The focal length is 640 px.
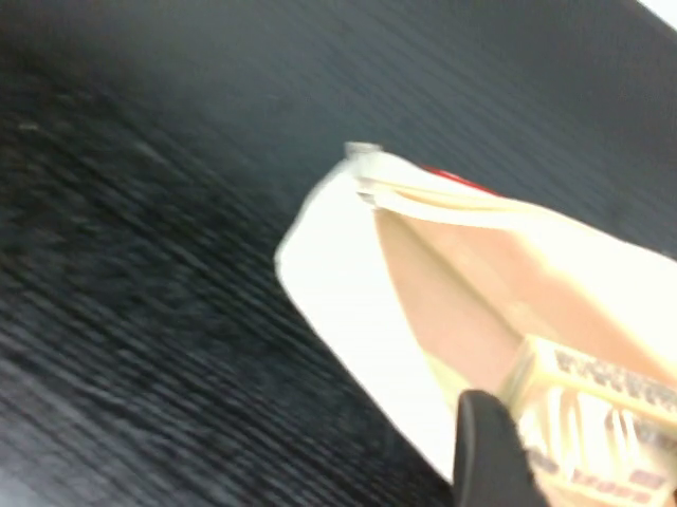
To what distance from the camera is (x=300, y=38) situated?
0.287 m

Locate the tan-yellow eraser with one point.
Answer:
[598, 406]

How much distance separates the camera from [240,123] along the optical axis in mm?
283

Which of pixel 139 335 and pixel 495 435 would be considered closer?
pixel 495 435

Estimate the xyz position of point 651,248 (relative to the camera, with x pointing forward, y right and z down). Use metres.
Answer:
(0.294, 0.143, -0.008)

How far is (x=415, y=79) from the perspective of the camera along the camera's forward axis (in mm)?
290

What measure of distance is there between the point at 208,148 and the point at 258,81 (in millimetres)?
37

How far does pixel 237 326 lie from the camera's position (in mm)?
278

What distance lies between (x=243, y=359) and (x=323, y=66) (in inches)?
5.31

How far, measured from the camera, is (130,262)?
27.7cm

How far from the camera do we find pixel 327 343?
0.910ft

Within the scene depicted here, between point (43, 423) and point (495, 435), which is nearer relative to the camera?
point (495, 435)

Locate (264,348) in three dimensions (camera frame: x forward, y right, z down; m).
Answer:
(0.279, -0.031, 0.035)

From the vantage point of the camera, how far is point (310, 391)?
0.918 feet

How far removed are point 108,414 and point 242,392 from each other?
0.185 feet

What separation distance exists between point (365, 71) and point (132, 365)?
0.165 metres

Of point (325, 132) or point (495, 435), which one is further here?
point (325, 132)

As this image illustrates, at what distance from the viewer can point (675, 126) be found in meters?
0.298
